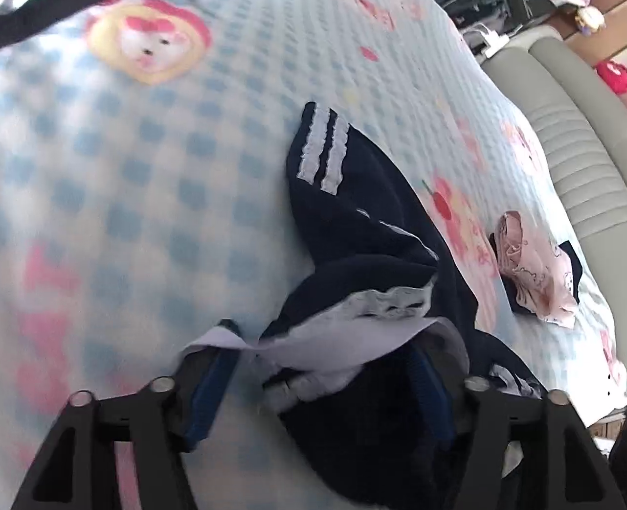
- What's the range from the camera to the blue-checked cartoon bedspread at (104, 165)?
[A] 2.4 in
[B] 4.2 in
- [B] 4.2 in
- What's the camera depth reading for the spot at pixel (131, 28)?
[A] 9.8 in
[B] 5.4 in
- [B] 5.4 in
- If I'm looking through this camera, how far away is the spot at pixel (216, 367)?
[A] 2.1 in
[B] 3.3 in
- [B] 3.3 in
